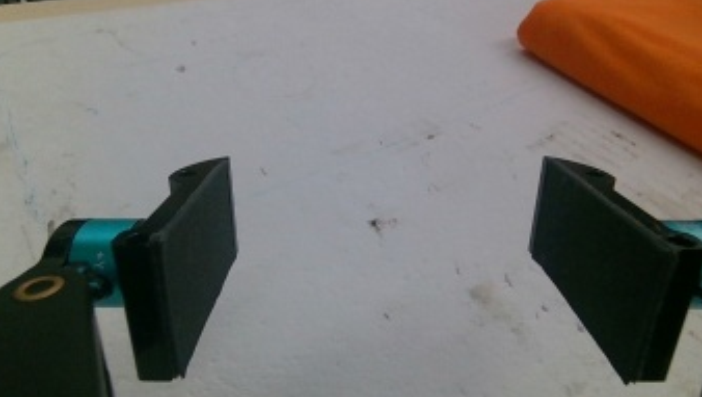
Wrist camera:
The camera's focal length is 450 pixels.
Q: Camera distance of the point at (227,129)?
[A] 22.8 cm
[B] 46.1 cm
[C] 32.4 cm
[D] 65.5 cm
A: [A] 22.8 cm
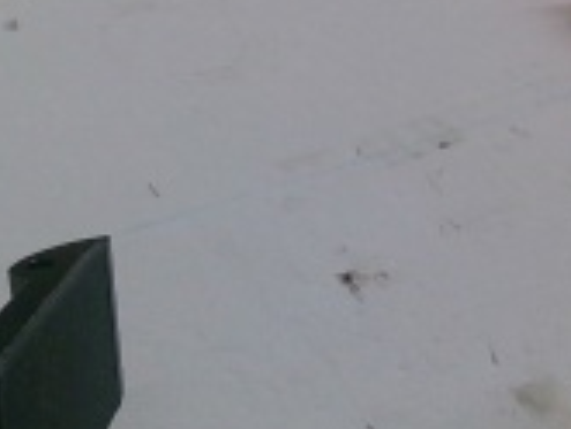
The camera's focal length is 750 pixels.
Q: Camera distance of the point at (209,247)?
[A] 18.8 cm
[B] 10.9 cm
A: [A] 18.8 cm
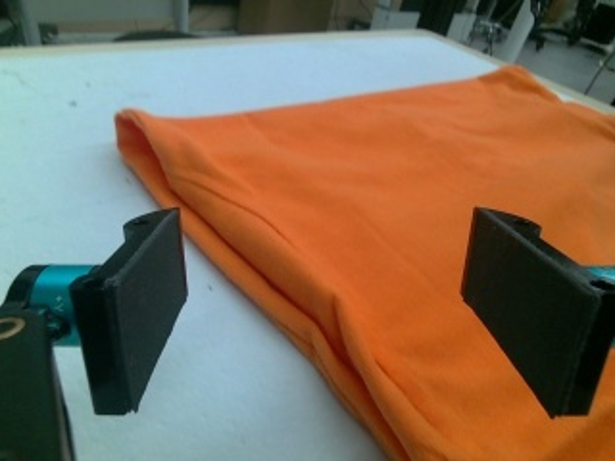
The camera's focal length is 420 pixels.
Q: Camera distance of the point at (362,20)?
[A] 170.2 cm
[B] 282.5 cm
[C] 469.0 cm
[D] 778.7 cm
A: [B] 282.5 cm
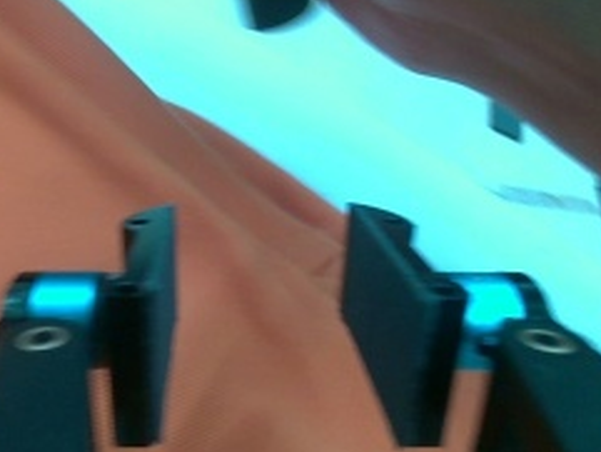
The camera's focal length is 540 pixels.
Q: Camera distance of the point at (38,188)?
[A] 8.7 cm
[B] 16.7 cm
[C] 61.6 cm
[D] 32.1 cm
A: [B] 16.7 cm
